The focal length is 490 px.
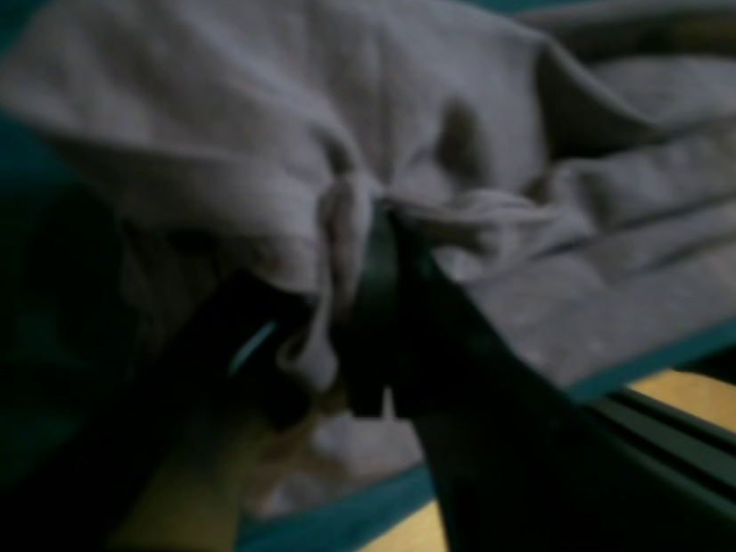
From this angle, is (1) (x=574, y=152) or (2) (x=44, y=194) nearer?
(2) (x=44, y=194)

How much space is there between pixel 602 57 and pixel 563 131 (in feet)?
0.095

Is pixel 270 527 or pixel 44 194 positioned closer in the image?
pixel 44 194

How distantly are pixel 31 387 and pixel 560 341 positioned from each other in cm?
17.7

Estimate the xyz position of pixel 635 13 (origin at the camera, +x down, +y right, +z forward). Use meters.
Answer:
(-0.092, 0.093, 0.173)

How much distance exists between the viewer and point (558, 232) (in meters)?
0.170

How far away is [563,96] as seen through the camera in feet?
0.542

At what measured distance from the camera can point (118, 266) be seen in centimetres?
14.5

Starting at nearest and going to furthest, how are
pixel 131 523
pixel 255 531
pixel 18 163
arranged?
pixel 131 523, pixel 18 163, pixel 255 531

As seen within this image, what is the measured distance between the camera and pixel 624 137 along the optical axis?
0.176 metres

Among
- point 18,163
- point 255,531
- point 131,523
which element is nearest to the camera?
point 131,523

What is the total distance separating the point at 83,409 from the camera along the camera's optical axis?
14.7cm

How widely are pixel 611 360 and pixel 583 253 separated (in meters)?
0.044

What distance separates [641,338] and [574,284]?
3.9 centimetres

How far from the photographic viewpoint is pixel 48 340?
143 millimetres

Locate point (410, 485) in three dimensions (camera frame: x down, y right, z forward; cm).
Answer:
(7.9, 1.6, 18.1)

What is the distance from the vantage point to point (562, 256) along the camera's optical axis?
0.577ft

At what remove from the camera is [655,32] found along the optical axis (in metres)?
0.177

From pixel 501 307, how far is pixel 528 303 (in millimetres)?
10

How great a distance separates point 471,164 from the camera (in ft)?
0.503

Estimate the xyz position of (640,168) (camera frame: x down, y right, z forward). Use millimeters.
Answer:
(-38, 97, 178)

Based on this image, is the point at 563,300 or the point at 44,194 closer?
the point at 44,194

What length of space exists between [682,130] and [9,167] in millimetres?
222
